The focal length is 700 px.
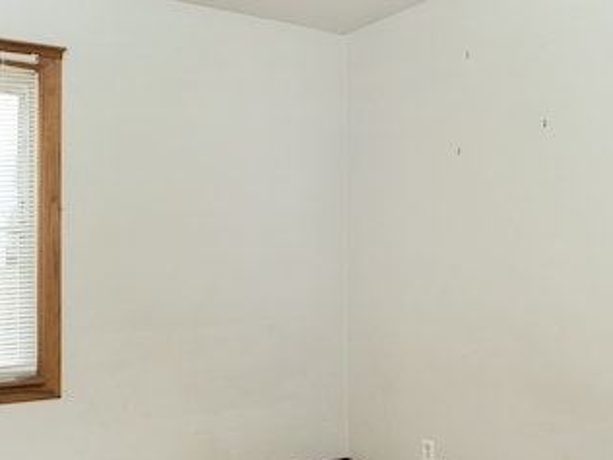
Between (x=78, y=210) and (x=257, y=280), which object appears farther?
(x=257, y=280)

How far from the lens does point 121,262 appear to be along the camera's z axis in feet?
11.8

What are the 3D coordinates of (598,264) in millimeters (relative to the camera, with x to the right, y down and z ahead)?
(1244, 158, 3201)

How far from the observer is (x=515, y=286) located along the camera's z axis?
353cm

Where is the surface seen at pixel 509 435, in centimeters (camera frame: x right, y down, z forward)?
(97, 101, 350)

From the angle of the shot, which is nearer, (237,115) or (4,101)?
(4,101)

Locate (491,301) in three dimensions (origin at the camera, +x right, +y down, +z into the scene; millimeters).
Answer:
(915, 366, 3636)

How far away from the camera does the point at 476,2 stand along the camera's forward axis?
3.78m

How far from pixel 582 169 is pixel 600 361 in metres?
0.84

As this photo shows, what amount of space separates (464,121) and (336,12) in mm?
1011

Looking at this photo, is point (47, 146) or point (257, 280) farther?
point (257, 280)

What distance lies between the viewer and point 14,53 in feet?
10.9

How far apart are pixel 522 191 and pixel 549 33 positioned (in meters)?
0.72

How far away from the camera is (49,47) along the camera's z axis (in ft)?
11.1

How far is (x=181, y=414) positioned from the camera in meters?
3.77

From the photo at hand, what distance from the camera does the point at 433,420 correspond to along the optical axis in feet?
12.7

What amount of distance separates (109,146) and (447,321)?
79.8 inches

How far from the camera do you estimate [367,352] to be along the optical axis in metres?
4.34

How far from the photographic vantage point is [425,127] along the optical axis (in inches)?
159

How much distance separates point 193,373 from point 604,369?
79.9 inches

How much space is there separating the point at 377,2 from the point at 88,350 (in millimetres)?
2475
